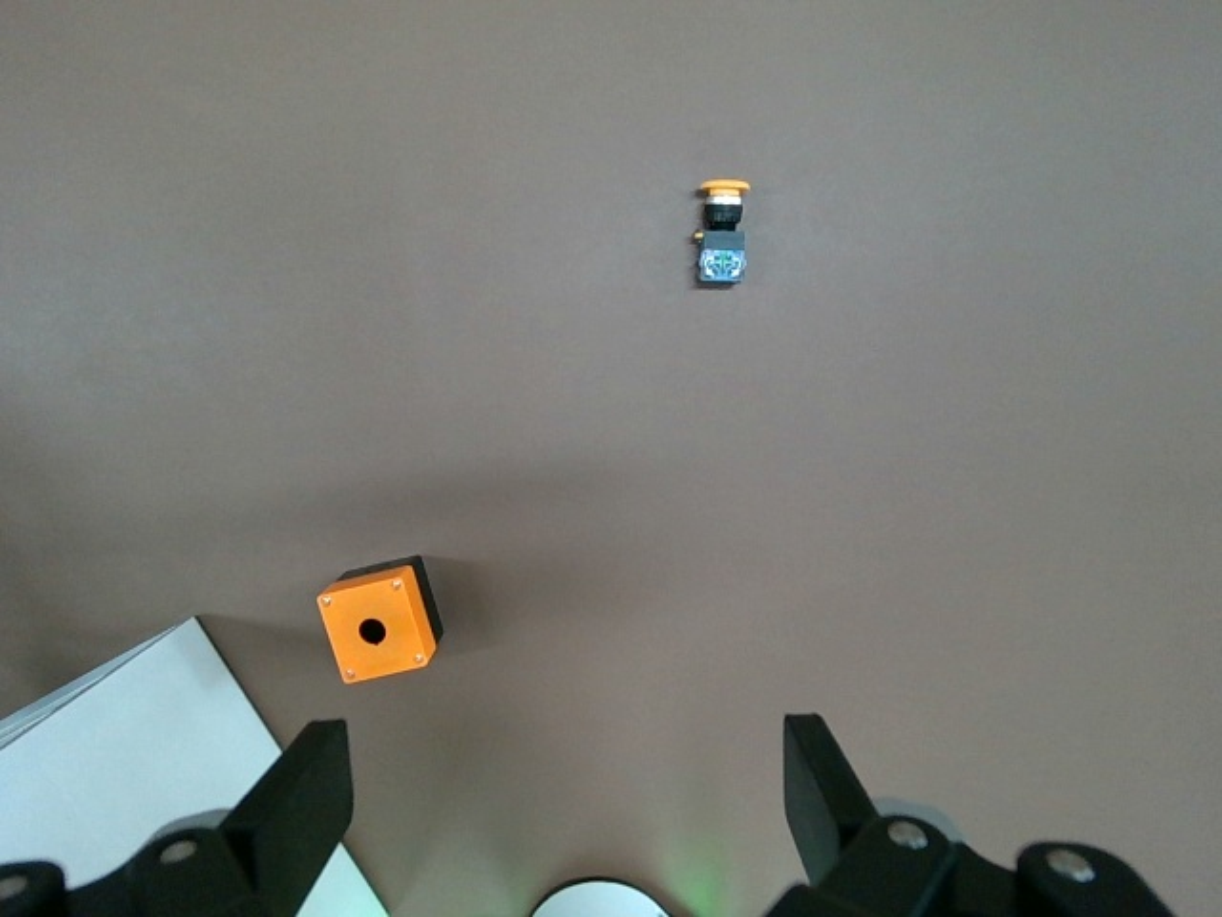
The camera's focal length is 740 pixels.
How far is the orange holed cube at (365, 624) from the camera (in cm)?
58.2
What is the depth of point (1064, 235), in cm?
59.9
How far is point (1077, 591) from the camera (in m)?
0.653
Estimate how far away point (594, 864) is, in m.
0.700
